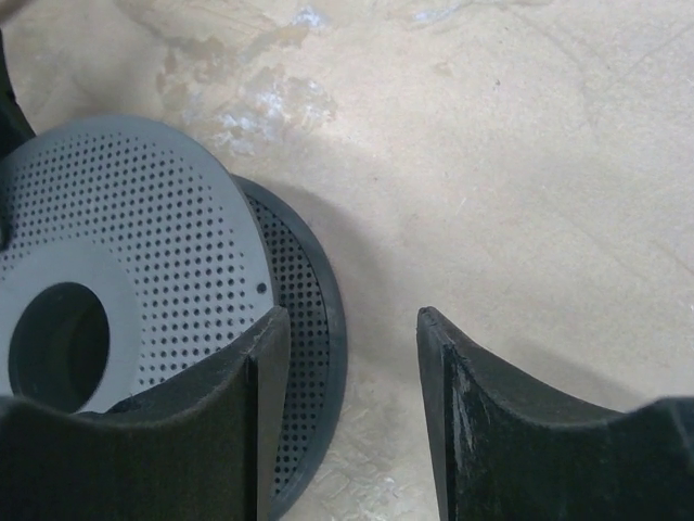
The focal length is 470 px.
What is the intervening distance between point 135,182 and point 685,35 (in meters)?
0.231

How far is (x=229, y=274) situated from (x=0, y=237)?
12.0cm

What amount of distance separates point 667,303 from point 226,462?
17.1 cm

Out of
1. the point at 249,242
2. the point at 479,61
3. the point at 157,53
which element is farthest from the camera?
the point at 157,53

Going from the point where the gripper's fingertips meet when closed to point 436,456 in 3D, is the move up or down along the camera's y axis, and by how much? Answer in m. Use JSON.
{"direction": "down", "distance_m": 0.032}

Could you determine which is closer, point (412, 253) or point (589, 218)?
point (589, 218)

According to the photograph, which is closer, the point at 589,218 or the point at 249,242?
the point at 249,242

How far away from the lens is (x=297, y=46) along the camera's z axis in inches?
10.13

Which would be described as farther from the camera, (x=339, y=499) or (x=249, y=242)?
(x=339, y=499)

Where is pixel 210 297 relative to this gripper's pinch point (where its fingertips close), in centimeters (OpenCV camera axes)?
(-5.0, -0.4, 1.8)

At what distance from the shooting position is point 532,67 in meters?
0.209

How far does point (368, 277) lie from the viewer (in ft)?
0.713

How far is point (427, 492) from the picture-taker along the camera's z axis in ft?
0.622

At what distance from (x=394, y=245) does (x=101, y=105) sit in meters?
0.219

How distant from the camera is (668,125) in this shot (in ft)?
0.607

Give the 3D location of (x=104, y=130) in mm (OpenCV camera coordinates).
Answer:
(-102, -54, 200)

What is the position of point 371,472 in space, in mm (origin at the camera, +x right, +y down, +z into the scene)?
(11, 91, 200)

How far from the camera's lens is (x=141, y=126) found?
7.58 inches

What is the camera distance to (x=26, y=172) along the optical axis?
0.213 meters

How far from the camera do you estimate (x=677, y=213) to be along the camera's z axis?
178 mm

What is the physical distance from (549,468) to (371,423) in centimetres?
16.1

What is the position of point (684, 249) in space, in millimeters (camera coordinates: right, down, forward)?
(128, -4, 174)

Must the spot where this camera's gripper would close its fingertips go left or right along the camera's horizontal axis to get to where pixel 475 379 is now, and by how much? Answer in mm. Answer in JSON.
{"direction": "right", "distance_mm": 22}

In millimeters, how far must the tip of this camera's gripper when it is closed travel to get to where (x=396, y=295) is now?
65

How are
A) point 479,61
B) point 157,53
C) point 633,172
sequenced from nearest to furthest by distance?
point 633,172 < point 479,61 < point 157,53

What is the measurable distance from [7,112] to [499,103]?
9.73 inches

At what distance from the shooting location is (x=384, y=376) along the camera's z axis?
0.206m
